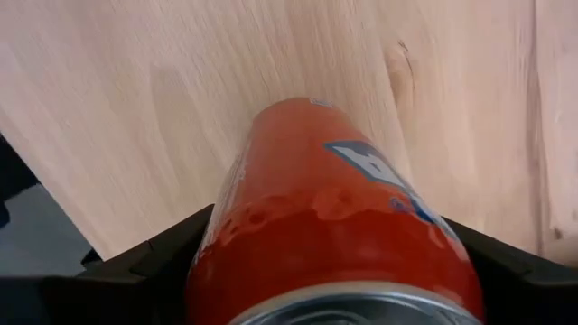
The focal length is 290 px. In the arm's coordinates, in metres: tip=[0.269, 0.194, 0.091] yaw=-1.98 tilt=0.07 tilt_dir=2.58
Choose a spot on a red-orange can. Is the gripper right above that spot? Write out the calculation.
Red-orange can: at (334, 225)
Going straight down, the gripper lands at: (307, 160)
Offset right in the image ≈ -0.001 m
Offset up in the image ≈ 0.028 m, after correcting for the viewing angle (in raw pixels, the point is below the landing spot)
Image right, in the arm's axes = (cos(yaw), sin(yaw)) = (cos(-1.98), sin(-1.98)) = (-0.398, -0.917)
Image up, in the arm's axes = (-sin(yaw), cos(yaw)) = (0.917, -0.398)
Move = offset right × image right + offset up × image up = -0.001 × (-0.398, -0.917) + 0.028 × (0.917, -0.398) = (0.026, -0.010) m
Target = tip + move = (0.269, 0.194) + (0.026, -0.010) = (0.295, 0.184) m
Length of the move = √(0.026² + (-0.010)²) = 0.028 m
Lined up (within 0.02 m)? 0.028 ≥ 0.02, so no
